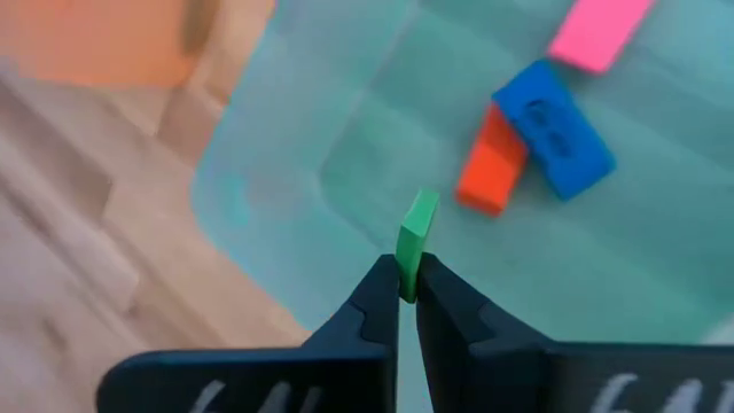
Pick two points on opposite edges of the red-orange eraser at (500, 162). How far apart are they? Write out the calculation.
Physical size: about 2.0 cm
Edge pixels: (471, 151), (520, 171)
Size in the image = sqrt((520 - 471)^2 + (171 - 151)^2) = 53 px
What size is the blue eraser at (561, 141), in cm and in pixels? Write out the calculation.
Physical size: about 4.8 cm
Edge pixels: (516, 76), (592, 185)
Size in the image = sqrt((592 - 516)^2 + (185 - 76)^2) = 133 px
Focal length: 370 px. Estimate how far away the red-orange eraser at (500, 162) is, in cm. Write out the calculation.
Distance from the camera = focal length * physical size / size in the image = 370 * 2.0 / 53 = 14.0 cm
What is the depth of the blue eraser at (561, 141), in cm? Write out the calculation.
Distance from the camera = focal length * physical size / size in the image = 370 * 4.8 / 133 = 13.4 cm
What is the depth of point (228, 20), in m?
0.20
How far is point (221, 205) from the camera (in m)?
0.21
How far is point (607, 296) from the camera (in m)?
0.15
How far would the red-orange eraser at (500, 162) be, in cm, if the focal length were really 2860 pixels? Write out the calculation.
Distance from the camera = focal length * physical size / size in the image = 2860 * 2.0 / 53 = 107.9 cm
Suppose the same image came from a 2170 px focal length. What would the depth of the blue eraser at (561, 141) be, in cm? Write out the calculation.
Distance from the camera = focal length * physical size / size in the image = 2170 * 4.8 / 133 = 78.3 cm
